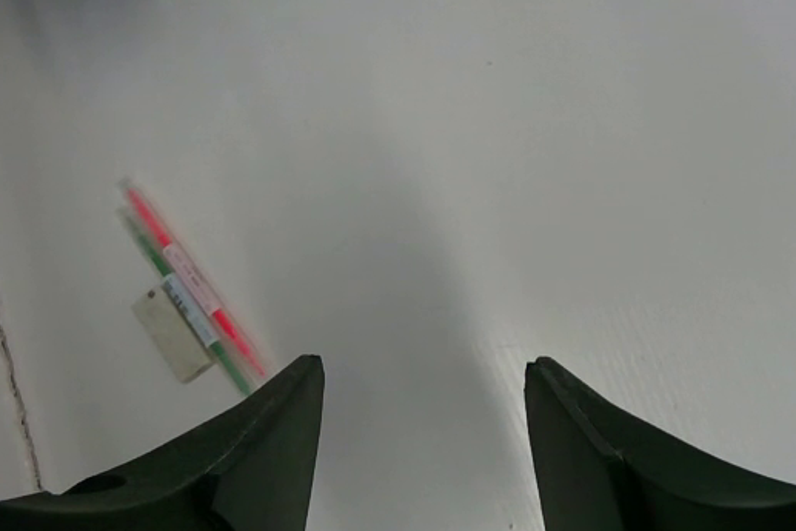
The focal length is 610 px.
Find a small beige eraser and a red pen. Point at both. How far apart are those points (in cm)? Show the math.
Small beige eraser: pixel (156, 311), depth ≈ 33.8 cm
Red pen: pixel (173, 253), depth ≈ 34.5 cm
Gap in the image plane ≈ 3.4 cm
Depth gap = 34.5 - 33.8 = 0.7 cm
Distance = sqrt(gap in the image plane^2 + depth gap^2) = sqrt(3.4^2 + 0.7^2) = 3.5 cm
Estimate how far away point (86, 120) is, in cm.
36.6
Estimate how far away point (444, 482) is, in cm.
32.2
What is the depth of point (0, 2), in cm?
38.2
